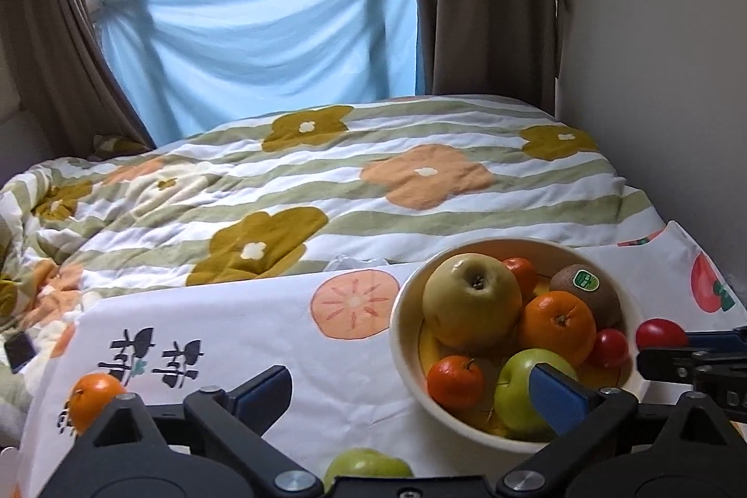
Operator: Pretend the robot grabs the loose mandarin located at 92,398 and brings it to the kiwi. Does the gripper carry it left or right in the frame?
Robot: right
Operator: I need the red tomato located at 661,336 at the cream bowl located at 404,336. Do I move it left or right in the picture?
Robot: left
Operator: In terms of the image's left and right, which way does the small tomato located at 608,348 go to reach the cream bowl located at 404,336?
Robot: left
